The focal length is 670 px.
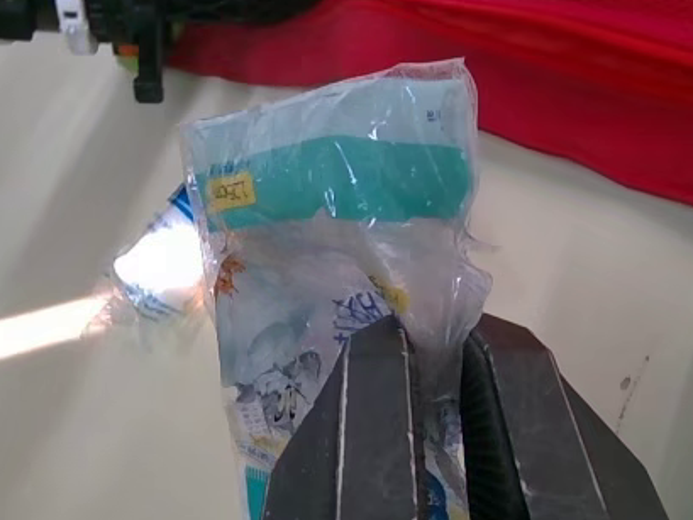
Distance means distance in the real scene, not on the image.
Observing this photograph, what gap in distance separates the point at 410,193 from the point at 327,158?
0.046 feet

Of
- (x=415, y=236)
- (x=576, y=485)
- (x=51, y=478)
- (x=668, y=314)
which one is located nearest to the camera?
(x=576, y=485)

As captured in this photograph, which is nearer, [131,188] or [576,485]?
[576,485]

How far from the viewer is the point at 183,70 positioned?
0.347m

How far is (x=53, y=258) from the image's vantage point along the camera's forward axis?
1.075ft

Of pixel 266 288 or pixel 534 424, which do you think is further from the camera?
pixel 266 288

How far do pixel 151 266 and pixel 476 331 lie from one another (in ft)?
0.749

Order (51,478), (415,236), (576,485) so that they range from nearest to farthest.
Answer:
(576,485) < (415,236) < (51,478)

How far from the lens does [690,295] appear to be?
0.180m

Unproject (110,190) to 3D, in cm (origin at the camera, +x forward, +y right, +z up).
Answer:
(32.9, -11.6, 3.4)

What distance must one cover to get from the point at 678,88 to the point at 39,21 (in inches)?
10.51

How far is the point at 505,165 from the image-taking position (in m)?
0.224

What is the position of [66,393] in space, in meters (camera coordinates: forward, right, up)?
(0.281, -0.120, -0.057)

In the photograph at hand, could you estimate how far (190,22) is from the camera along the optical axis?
322 millimetres

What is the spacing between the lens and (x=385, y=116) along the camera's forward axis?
9.5 cm

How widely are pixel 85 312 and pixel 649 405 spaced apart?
0.236 meters

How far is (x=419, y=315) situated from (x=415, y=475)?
3.0 cm

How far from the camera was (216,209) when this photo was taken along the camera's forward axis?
11.7 centimetres

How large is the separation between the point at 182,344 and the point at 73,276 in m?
0.087

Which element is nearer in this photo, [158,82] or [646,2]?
[646,2]

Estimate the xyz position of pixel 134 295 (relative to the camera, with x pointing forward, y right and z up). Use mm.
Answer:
(288, -92, -16)

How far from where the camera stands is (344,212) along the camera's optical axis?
3.80 inches

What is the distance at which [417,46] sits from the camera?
10.26 inches
